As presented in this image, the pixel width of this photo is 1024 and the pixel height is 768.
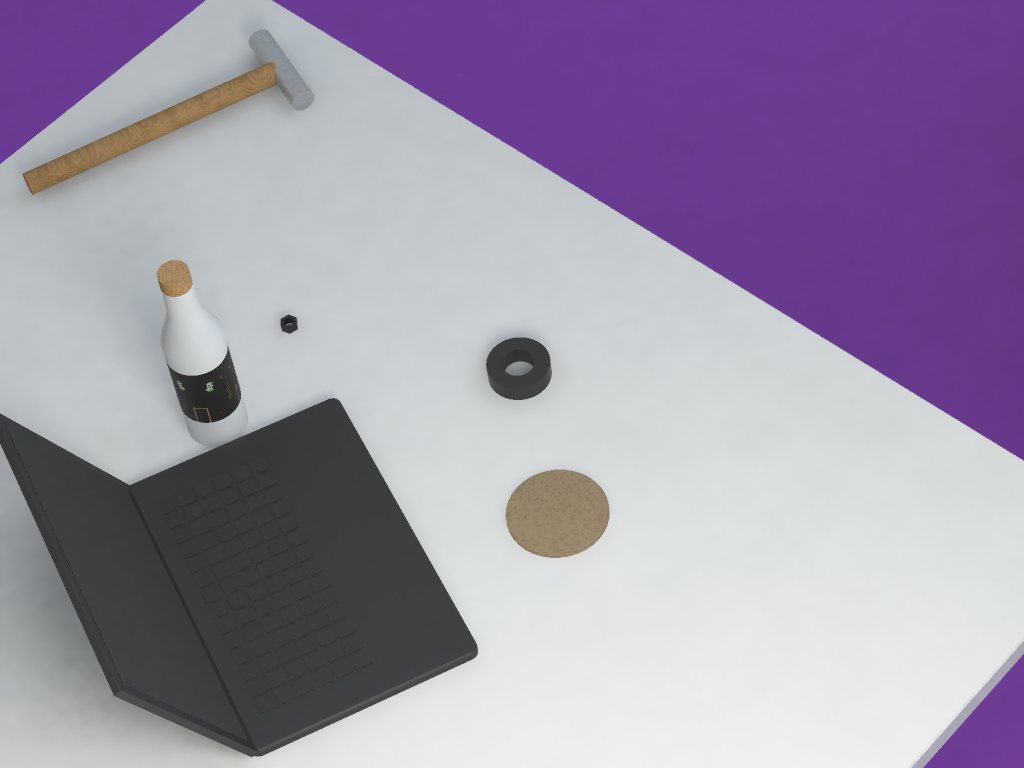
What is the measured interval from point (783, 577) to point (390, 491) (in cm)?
38.2

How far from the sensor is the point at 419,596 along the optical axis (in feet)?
7.997

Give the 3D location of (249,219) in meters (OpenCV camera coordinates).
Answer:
(-0.273, -0.171, 2.753)

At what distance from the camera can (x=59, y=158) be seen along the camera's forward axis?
110.05 inches

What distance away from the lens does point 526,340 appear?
102.30 inches

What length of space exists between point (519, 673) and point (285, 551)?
0.259 metres

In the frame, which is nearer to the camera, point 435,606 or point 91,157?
point 435,606

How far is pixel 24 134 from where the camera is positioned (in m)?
4.021

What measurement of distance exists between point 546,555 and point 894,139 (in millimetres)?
1577

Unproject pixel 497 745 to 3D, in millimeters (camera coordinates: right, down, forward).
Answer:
(-13, 321, 2349)

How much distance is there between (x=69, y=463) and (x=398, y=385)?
0.343m

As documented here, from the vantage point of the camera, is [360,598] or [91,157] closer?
[360,598]

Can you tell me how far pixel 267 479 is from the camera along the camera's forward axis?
253.2cm

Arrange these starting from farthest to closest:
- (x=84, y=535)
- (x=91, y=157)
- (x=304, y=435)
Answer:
(x=91, y=157)
(x=304, y=435)
(x=84, y=535)

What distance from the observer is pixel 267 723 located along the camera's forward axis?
237.0 cm

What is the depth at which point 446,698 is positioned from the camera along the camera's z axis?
93.82 inches

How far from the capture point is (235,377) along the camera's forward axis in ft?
8.320
